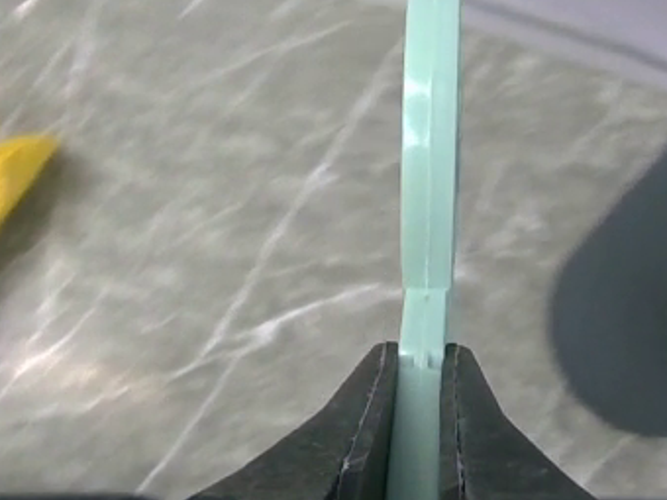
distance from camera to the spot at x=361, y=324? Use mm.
Around 534 millimetres.
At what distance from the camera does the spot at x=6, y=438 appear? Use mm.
Around 505 millimetres.
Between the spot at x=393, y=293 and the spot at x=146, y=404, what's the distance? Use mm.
Around 177 millimetres.
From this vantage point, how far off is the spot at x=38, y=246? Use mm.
Around 542 millimetres.
